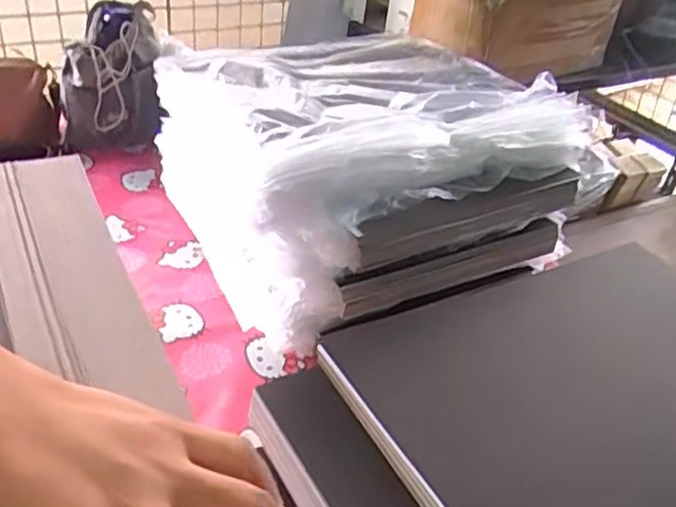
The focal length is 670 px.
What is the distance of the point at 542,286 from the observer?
800 millimetres

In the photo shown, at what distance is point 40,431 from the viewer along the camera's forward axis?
22.7 cm

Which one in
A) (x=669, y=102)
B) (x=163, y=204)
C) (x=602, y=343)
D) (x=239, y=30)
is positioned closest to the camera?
(x=602, y=343)

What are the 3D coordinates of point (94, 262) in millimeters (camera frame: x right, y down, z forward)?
(-130, 5, 359)

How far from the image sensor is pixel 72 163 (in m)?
0.442

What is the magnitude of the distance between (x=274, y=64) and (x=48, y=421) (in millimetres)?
932

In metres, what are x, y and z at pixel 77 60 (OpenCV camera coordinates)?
(-0.442, -0.328, 1.139)

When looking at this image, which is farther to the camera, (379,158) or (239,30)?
(239,30)

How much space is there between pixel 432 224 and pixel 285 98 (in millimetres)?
289

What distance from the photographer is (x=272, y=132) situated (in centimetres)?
83.7

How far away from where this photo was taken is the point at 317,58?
1.108m

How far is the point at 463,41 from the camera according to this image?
1312mm

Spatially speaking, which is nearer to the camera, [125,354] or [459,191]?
[125,354]

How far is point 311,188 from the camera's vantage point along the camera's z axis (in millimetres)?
770

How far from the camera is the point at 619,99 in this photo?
1.945 metres

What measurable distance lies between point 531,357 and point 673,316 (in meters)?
0.170

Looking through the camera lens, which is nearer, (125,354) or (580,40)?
(125,354)

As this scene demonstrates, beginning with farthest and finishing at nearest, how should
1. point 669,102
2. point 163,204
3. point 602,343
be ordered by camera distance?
point 669,102
point 163,204
point 602,343

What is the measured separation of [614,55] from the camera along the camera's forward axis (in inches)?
62.66

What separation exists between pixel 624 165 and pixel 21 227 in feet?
5.094

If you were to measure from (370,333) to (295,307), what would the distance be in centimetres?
11.0

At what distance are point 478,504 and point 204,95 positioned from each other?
0.696 meters

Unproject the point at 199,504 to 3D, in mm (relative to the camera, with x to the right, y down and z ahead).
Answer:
(-47, 86, 230)
